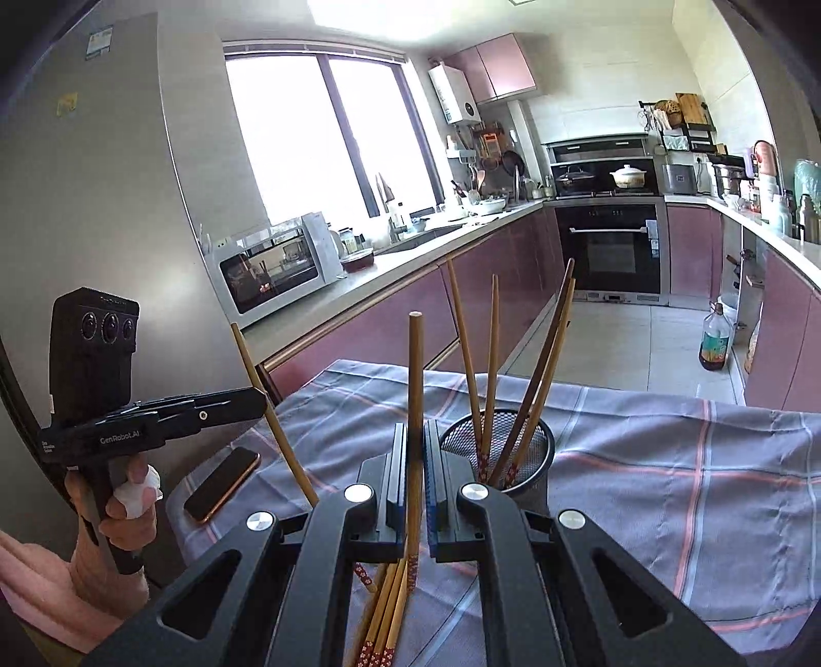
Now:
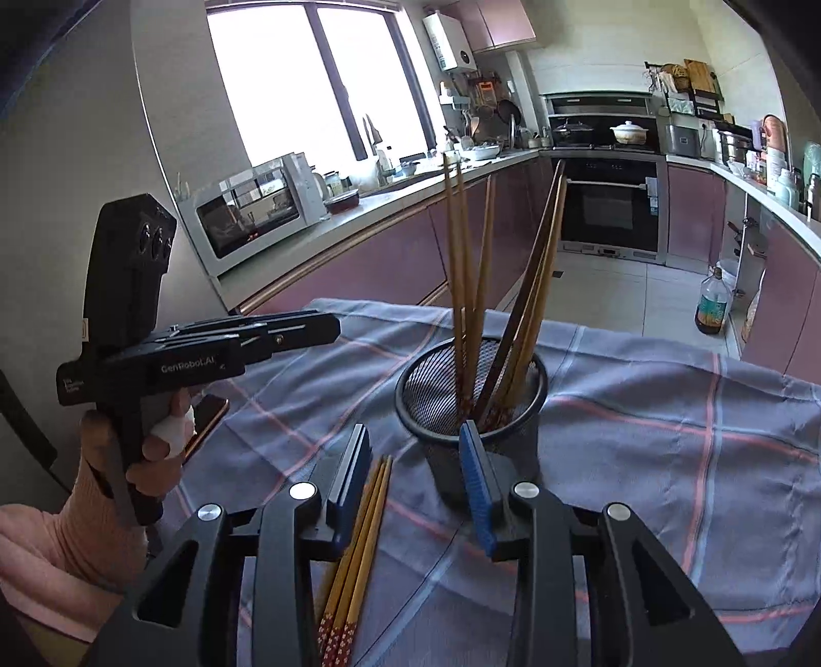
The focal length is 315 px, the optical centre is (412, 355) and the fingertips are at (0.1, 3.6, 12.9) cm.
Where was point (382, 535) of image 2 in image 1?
[415, 574]
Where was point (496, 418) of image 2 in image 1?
[513, 476]
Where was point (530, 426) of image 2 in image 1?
[541, 480]
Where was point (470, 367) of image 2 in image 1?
[487, 430]
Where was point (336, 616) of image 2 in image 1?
[376, 643]
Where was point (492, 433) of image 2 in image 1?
[511, 489]
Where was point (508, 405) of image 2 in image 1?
[523, 463]
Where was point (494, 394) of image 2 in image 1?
[510, 456]
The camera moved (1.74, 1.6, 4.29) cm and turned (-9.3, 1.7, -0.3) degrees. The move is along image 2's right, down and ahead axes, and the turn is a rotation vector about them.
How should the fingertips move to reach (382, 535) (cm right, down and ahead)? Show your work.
Same point in image 1: (415, 574)
Lens distortion: too large to triangulate
Estimated depth ≈ 20.8 cm
Right of the camera ≈ -2.3 cm
Down from the camera ≈ 13.5 cm
Offset = (right, down, depth) - fingertips = (-2.3, 13.5, 20.8) - (0.1, 3.6, 12.9) = (-2.4, 9.9, 7.9) cm
Between the fingers? no
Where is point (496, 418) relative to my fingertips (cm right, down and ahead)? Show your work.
Same point in image 1: (513, 476)
Lens distortion: small
Corrected for the turn = (513, 476) rotated by (9.3, -1.7, 0.3) degrees = (498, 420)
Parallax in x = 498 - 496 = 2 px, too small to triangulate
Estimated depth ≈ 19.2 cm
Right of the camera ≈ 5.3 cm
Down from the camera ≈ 4.0 cm
Offset = (right, down, depth) - fingertips = (5.3, 4.0, 19.2) - (0.1, 3.6, 12.9) = (5.2, 0.4, 6.3) cm
Between the fingers? no
